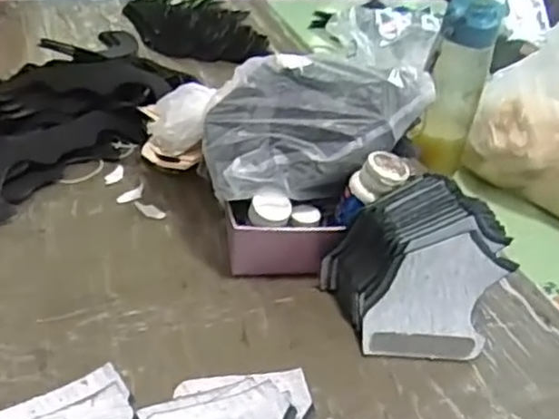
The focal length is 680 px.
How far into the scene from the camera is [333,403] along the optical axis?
53.2 cm

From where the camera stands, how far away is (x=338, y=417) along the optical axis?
0.521 metres

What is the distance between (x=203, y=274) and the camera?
0.633 m

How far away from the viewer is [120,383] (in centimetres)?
51.0

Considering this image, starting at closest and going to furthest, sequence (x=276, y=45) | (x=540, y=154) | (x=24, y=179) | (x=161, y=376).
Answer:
(x=161, y=376)
(x=24, y=179)
(x=540, y=154)
(x=276, y=45)

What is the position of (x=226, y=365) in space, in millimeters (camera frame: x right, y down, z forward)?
(-43, 126, 551)

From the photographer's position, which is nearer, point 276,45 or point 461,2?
point 461,2

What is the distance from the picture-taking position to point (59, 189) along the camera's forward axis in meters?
0.716

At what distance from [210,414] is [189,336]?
0.093 meters

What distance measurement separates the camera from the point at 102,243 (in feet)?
2.139

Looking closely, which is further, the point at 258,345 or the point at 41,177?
the point at 41,177

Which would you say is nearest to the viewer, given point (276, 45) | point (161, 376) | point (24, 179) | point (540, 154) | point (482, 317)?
point (161, 376)

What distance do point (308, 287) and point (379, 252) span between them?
8.5cm

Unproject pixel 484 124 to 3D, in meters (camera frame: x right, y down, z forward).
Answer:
(0.251, -0.104, 0.837)

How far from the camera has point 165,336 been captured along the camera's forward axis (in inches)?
22.34

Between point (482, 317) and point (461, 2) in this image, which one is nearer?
point (482, 317)

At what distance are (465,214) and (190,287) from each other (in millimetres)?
250

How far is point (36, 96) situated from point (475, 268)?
1.700 feet

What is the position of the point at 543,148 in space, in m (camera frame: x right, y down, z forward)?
(0.308, -0.072, 0.798)

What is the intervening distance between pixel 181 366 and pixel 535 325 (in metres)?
0.317

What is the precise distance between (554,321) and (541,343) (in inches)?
1.38

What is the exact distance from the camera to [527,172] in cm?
82.3

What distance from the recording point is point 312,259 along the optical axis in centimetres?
63.0
